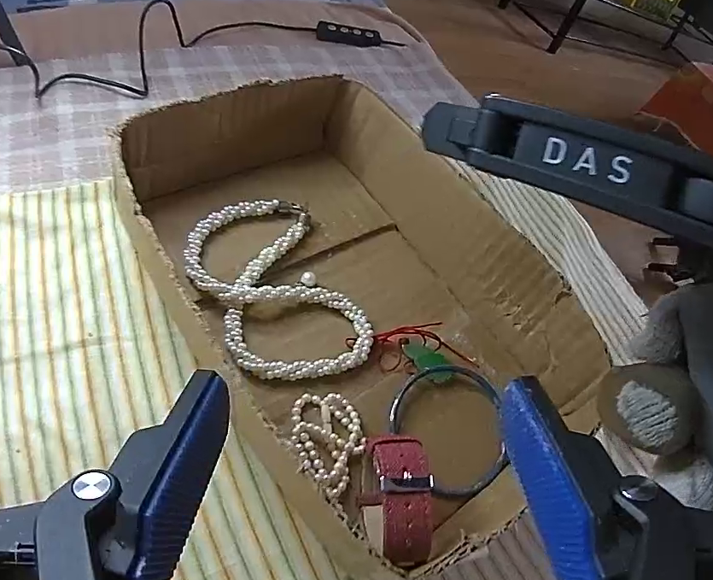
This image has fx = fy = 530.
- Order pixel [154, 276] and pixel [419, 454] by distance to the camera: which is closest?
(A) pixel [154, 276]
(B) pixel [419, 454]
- B
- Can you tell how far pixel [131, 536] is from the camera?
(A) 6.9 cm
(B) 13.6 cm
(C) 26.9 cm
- A
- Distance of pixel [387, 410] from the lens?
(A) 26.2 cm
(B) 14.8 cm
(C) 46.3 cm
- A
